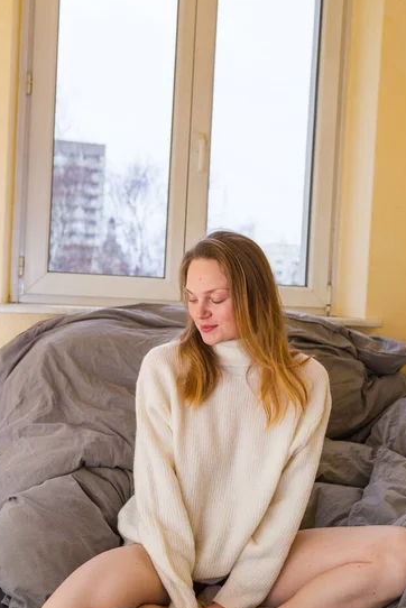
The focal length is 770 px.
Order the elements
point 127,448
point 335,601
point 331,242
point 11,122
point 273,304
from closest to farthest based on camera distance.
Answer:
point 335,601
point 273,304
point 127,448
point 11,122
point 331,242

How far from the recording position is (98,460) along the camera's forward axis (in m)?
1.81

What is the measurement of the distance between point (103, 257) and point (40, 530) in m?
1.39

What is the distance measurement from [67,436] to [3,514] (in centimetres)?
31

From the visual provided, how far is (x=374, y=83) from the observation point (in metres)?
2.89

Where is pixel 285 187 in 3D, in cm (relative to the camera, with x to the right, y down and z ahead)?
(32, -46, 303)

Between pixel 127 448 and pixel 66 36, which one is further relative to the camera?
pixel 66 36

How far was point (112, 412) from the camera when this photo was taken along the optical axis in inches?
78.6

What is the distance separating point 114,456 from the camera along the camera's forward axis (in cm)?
184

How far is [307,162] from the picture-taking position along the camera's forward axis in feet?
9.99

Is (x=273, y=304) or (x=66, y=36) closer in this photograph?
(x=273, y=304)

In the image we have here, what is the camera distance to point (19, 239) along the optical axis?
2678 mm

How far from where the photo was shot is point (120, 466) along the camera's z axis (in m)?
1.84

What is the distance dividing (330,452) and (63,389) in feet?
2.38

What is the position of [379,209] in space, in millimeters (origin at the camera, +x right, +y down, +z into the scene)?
(660, -354, 2884)

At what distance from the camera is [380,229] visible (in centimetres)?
289

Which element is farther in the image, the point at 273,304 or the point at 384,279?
the point at 384,279

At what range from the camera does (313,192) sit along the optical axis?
3034 millimetres

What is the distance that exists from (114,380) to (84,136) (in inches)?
40.5

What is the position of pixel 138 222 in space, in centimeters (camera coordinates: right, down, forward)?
(-24, -30, 282)

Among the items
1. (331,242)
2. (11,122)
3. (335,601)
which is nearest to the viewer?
(335,601)

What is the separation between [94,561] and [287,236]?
1928 mm

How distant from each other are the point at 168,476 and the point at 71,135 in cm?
166
